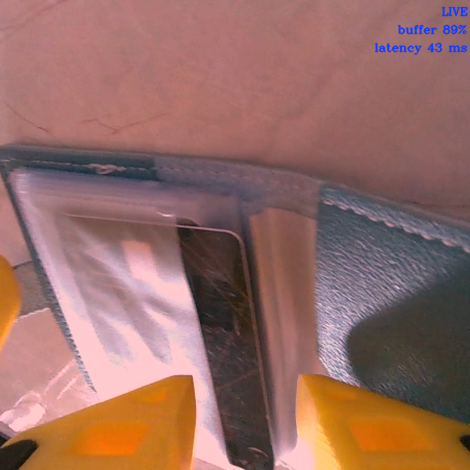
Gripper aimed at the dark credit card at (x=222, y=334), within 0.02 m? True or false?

true

